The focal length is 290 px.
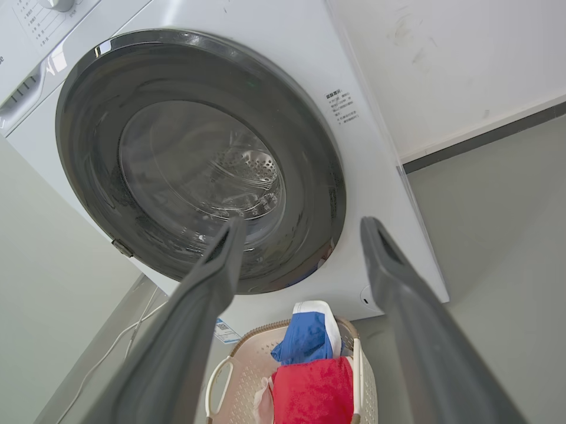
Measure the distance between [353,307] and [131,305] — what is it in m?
1.148

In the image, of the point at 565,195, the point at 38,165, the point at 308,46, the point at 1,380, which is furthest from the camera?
the point at 1,380

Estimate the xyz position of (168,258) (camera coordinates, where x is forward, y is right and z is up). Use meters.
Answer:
(0.608, -0.234, -0.095)

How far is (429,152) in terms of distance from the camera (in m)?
0.978

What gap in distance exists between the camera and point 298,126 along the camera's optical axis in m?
0.374

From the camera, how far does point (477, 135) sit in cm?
92.8

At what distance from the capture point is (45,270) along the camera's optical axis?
3.646 feet

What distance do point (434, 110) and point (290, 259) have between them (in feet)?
2.427

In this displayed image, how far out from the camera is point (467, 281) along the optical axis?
2.053 feet

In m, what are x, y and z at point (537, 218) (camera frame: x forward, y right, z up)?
(0.642, 0.596, -0.015)

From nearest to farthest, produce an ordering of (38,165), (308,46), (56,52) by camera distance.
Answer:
(308,46), (56,52), (38,165)

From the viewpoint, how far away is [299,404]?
1.640ft

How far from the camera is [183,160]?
52.4 centimetres

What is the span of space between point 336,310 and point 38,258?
1118mm

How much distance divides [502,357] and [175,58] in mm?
691

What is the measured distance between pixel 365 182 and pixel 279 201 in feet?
0.526

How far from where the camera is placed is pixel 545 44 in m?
0.757

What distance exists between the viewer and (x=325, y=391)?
1.594ft

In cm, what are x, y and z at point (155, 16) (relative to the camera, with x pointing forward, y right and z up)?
(37.1, -16.3, 25.0)

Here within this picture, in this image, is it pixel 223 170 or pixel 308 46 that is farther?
pixel 223 170

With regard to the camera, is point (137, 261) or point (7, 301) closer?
point (137, 261)

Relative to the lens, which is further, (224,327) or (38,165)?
(224,327)

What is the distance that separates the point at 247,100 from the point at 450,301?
58.1 centimetres
